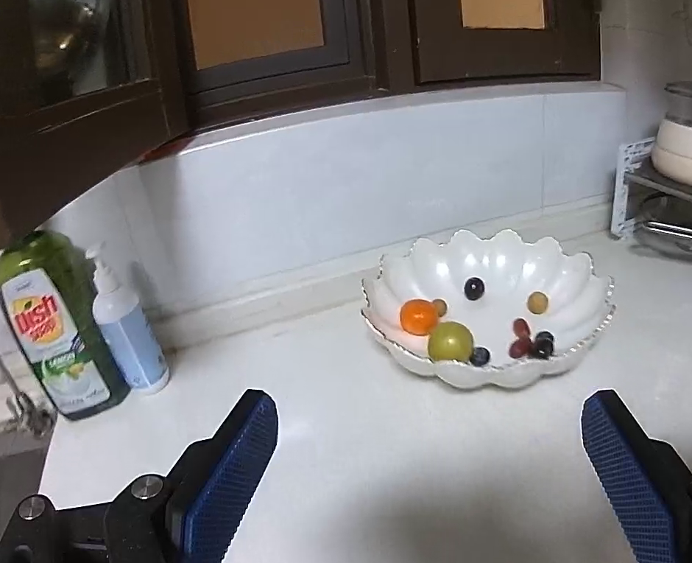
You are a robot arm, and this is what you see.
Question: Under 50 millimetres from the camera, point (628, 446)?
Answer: No.

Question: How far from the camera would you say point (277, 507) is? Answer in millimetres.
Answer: 356 millimetres.

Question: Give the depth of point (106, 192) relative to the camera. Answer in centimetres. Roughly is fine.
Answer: 50 centimetres.

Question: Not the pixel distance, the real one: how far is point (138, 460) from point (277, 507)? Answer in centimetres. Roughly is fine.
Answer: 17 centimetres.

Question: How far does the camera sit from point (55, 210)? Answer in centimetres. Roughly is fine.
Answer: 28 centimetres.

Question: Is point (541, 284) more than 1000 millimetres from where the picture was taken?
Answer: No.

